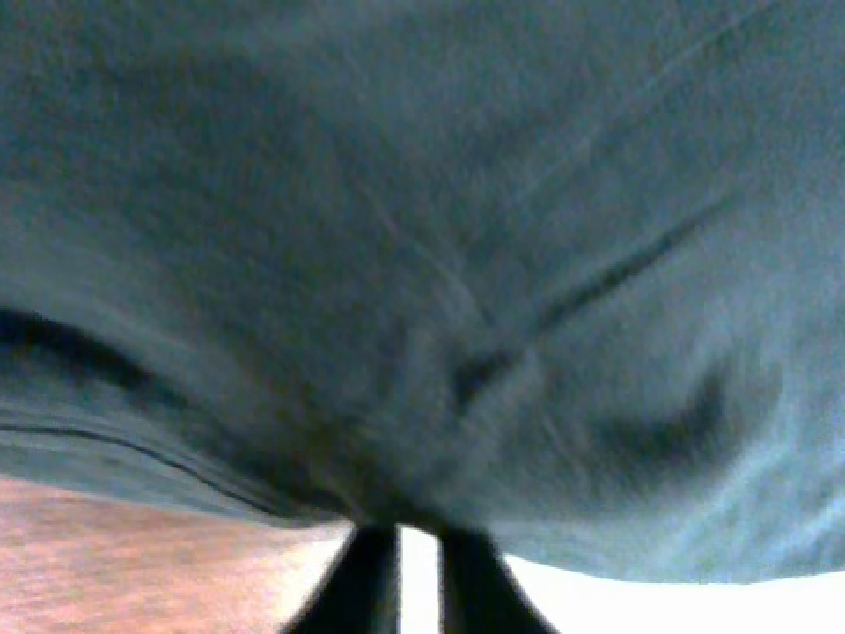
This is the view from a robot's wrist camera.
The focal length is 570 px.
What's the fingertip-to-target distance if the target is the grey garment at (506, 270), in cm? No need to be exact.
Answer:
4 centimetres
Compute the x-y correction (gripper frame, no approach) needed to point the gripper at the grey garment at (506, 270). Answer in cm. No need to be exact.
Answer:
2 centimetres to the right, then 4 centimetres up
